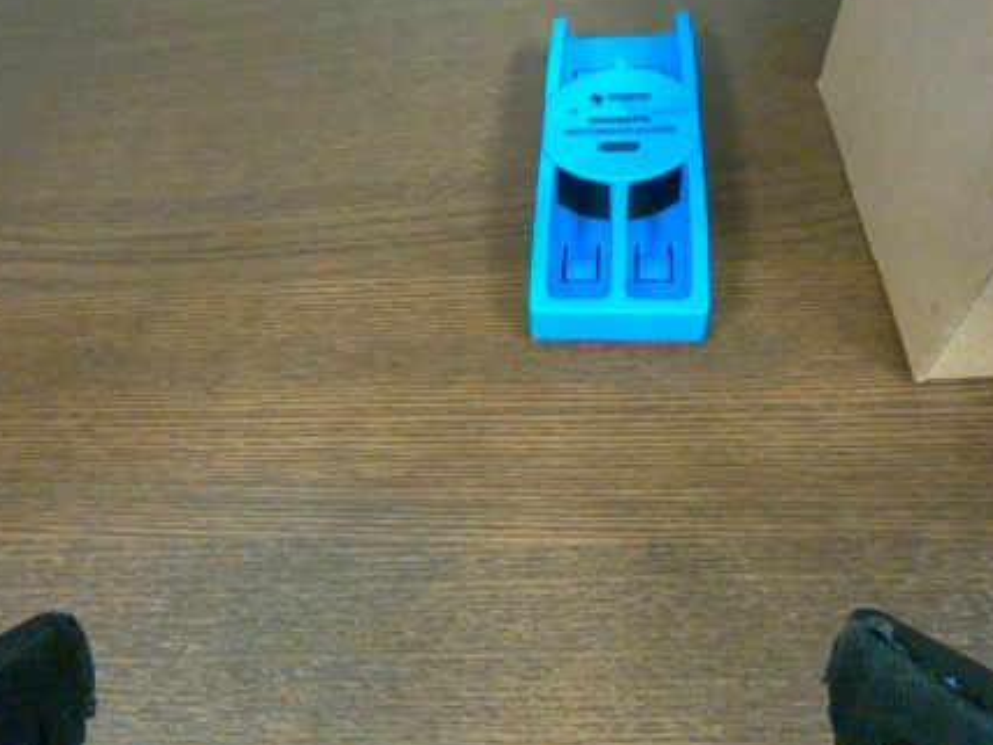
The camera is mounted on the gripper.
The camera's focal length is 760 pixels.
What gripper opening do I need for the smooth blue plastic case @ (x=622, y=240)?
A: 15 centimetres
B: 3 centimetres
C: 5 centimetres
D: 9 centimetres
C
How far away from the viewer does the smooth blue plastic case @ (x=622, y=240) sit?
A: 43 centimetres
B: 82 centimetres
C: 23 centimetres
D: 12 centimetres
C
